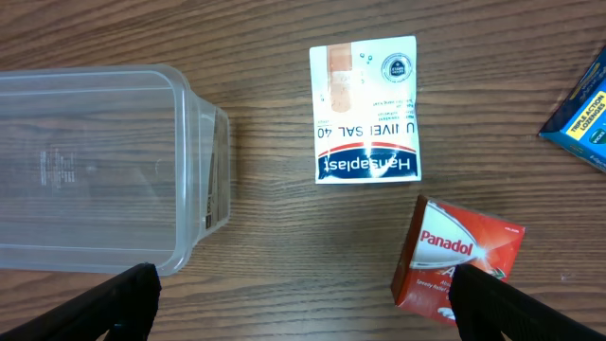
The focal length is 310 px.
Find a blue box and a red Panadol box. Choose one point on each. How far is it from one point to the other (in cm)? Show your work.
Blue box: at (575, 127), depth ≈ 21.1 cm
Red Panadol box: at (457, 236), depth ≈ 22.7 cm
Difference across the image ≈ 10.8 cm
Depth difference = 22.7 − 21.1 = 1.6 cm
Straight-line distance = √(difference across the image² + depth difference²) = √(10.8² + 1.6²) = 10.9 cm
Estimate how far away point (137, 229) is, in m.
0.30
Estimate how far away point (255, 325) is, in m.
0.29
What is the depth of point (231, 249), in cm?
28.9
